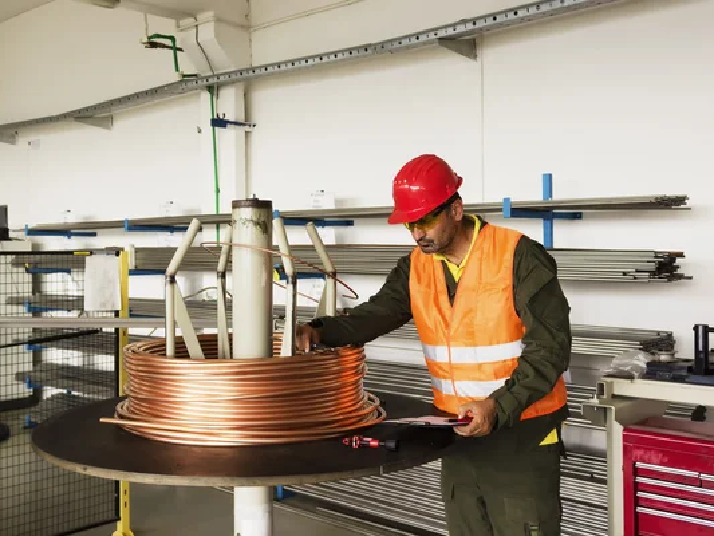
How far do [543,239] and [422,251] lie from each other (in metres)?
1.55

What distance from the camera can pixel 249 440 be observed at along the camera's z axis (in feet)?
5.49

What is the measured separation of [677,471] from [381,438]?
131 cm

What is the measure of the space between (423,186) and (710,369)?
126 cm

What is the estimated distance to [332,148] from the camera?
4.56 metres

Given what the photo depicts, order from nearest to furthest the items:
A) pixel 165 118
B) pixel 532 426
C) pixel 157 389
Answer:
pixel 157 389, pixel 532 426, pixel 165 118

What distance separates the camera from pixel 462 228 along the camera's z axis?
223 cm

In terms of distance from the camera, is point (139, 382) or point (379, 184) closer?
point (139, 382)

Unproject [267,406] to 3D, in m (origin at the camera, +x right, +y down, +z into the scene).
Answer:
(-0.20, 0.31, 1.72)

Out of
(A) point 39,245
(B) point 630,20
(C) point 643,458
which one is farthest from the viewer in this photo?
(A) point 39,245

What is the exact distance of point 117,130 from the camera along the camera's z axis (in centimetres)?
603

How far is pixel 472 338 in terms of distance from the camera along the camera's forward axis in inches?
85.4

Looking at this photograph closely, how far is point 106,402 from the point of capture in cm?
222

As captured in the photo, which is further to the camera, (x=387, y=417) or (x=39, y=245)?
(x=39, y=245)

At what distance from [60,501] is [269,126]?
262 centimetres

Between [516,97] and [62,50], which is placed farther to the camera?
[62,50]

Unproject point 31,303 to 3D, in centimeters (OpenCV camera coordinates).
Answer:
(-264, 29, 620)

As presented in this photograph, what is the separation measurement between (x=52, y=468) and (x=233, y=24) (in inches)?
126

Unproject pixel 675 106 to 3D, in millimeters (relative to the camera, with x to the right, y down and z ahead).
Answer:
(1336, -677, 3257)

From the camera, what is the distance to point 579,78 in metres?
3.52

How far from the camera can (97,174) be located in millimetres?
6267

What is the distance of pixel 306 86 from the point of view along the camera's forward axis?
15.3ft

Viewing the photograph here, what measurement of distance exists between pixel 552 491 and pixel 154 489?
3.23m
